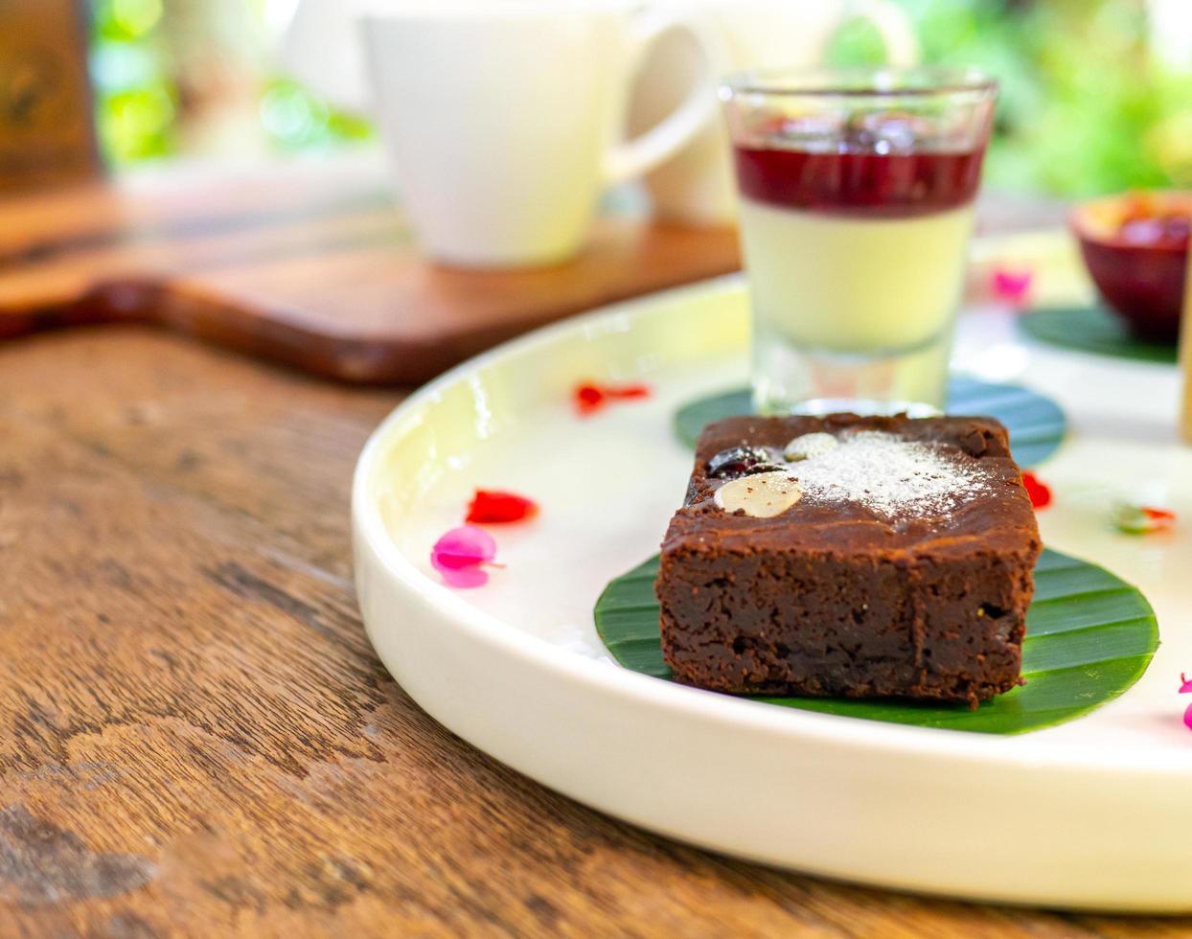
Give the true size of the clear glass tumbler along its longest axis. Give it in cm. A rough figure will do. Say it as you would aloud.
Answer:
Six centimetres
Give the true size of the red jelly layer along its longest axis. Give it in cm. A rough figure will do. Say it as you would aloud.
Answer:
Four centimetres
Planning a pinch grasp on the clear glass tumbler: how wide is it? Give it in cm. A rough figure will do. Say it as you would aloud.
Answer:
Four centimetres
